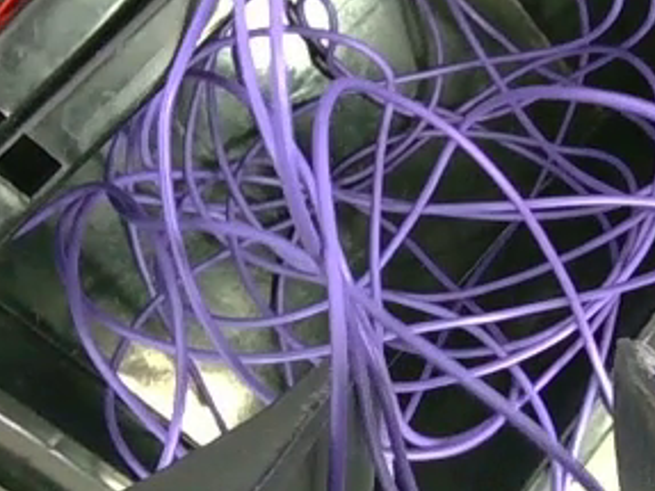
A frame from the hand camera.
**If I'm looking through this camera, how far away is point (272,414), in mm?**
The depth is 112 millimeters.

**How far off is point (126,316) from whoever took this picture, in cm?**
Around 21.8 centimeters.

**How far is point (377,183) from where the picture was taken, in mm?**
About 209 millimeters from the camera.

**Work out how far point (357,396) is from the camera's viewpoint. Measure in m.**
I'd say 0.132 meters.

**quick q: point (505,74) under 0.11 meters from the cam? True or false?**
False

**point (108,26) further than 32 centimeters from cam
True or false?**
False

